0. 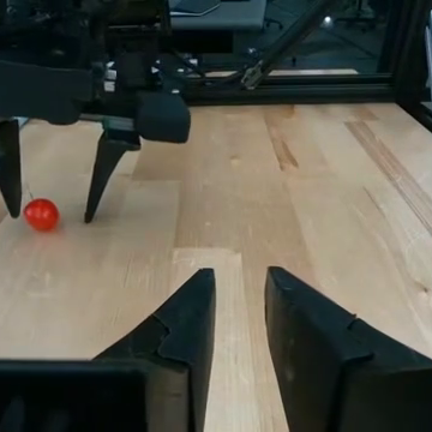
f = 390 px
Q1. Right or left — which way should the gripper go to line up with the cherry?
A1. Left

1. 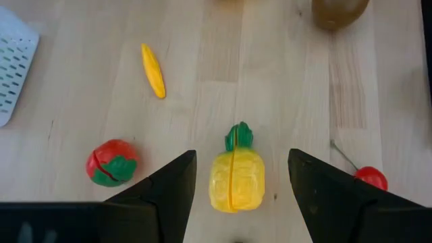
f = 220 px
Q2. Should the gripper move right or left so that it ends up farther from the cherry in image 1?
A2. Left

